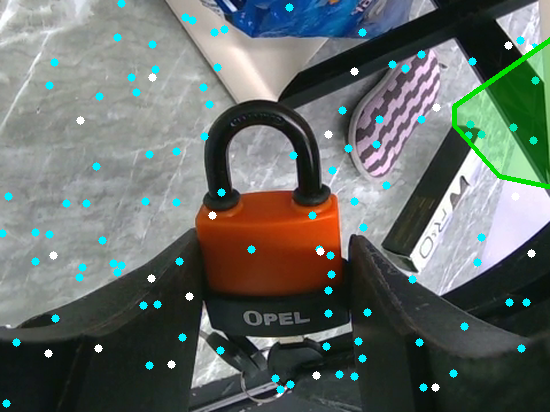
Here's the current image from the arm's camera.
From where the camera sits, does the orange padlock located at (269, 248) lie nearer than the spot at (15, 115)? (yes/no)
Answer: Yes.
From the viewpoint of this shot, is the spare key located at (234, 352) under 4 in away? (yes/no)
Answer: No.
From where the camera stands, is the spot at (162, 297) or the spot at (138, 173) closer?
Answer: The closer one is the spot at (162, 297).
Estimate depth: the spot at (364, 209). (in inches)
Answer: 18.5 in or so.
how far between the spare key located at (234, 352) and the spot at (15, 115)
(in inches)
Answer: They're about 6.4 in apart.
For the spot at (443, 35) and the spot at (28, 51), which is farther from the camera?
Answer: the spot at (443, 35)
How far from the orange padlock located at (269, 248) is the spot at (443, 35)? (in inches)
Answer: roughly 8.9 in
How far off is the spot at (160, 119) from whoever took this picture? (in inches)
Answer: Somewhere near 11.2 in.
